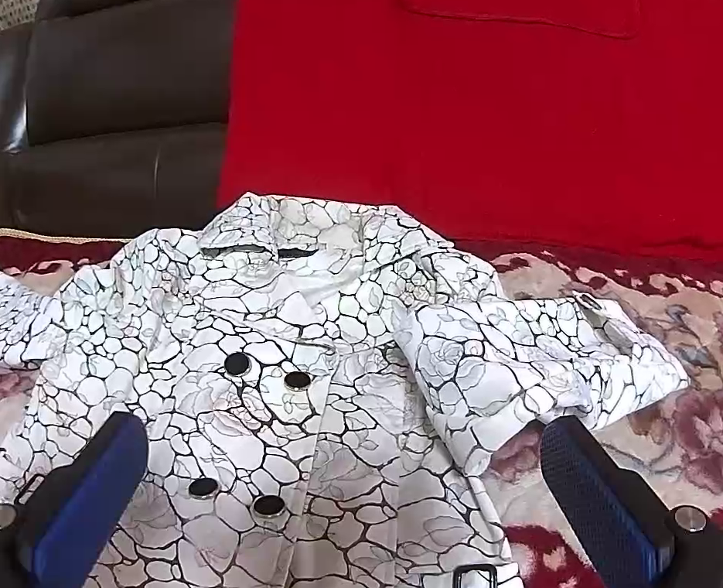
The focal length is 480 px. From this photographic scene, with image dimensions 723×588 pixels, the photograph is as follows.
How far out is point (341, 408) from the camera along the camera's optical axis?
1.405ft

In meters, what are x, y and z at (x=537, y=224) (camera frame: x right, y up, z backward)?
(0.242, 0.093, -0.611)

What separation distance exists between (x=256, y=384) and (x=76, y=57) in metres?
0.703

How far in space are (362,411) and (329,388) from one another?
41 mm

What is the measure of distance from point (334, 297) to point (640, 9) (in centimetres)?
64.6

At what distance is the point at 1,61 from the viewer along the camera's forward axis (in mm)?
737

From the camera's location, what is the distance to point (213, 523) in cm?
33.1

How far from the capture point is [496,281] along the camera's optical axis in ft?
1.635

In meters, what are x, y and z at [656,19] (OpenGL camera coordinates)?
(0.472, 0.421, -0.543)

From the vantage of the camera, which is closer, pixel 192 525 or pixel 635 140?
pixel 192 525

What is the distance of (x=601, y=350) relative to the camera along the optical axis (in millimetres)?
396

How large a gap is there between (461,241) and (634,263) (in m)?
0.242

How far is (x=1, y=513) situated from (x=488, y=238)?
0.612 meters

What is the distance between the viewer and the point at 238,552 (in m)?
0.309

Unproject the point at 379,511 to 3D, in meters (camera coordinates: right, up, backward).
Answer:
(0.015, -0.165, -0.333)

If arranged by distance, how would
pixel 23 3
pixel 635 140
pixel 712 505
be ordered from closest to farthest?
1. pixel 712 505
2. pixel 635 140
3. pixel 23 3

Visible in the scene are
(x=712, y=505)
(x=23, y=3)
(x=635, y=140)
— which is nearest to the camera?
(x=712, y=505)

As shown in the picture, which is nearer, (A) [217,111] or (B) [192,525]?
(B) [192,525]

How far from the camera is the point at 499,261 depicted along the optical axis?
1.767 ft

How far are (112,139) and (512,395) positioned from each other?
2.344ft

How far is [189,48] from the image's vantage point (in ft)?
2.107

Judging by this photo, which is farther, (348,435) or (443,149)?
(443,149)

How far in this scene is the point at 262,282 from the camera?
0.532 m
